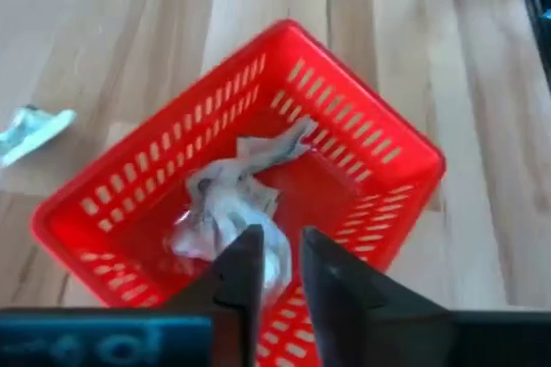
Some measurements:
Input: I want to touch the red basket seen at (355, 112). How should I move, in my own frame? Round it.
Output: Right by 0.04 m, then up by 0.03 m, then forward by 0.09 m
